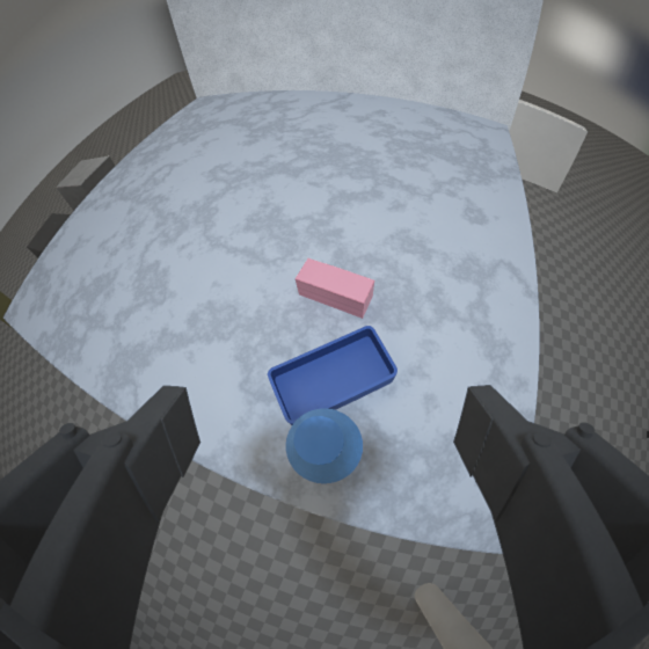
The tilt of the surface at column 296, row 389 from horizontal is 0 degrees.
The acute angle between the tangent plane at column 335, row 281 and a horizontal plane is 0 degrees.
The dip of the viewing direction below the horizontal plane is 63 degrees.
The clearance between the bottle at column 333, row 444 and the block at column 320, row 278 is 5.5 inches.
